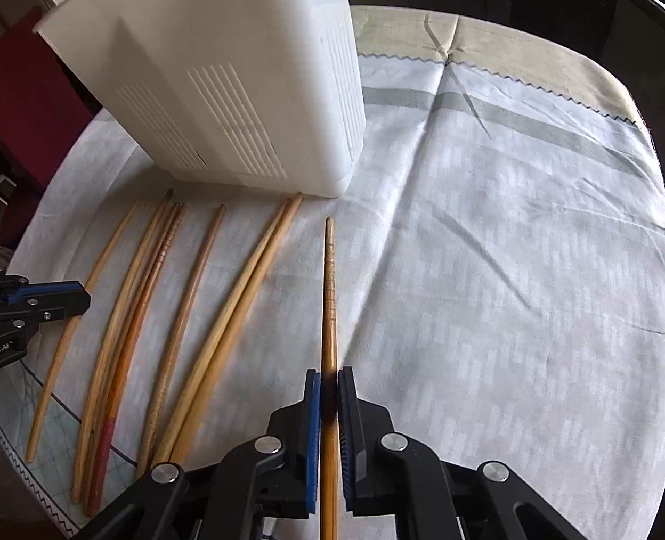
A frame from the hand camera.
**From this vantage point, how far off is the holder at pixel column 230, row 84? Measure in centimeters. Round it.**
About 11 centimeters.

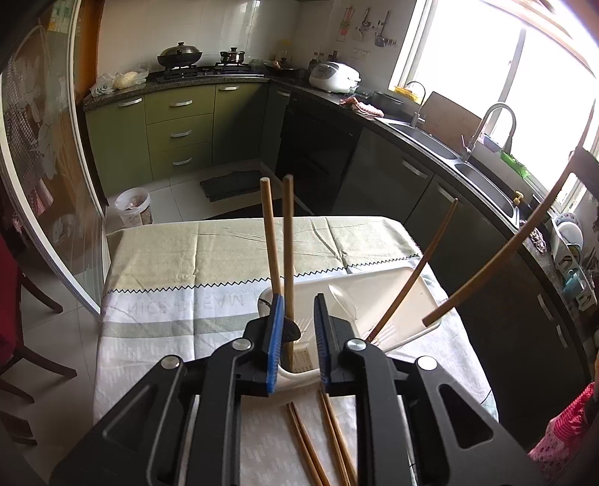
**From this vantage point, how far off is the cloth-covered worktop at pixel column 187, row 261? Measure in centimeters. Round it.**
About 33 centimeters.

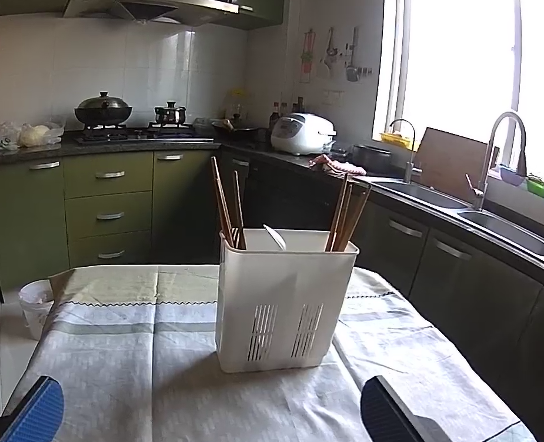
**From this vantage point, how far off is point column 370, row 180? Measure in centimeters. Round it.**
About 143 centimeters.

